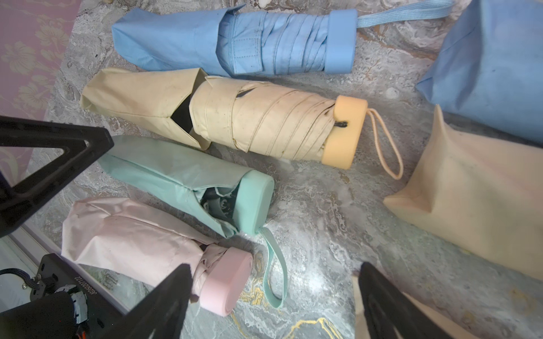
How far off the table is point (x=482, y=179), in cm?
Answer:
Approximately 4.8 cm
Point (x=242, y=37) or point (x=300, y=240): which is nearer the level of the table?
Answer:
Point (x=300, y=240)
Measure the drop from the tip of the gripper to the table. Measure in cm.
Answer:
Approximately 9.3 cm
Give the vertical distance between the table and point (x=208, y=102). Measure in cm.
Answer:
Approximately 4.8 cm
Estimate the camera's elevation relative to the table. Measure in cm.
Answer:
Approximately 18.9 cm
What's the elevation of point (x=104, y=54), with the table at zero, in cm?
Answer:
Approximately 0.0 cm
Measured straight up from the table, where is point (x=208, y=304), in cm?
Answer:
Approximately 5.1 cm
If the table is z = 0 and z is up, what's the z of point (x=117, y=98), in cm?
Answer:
Approximately 4.7 cm
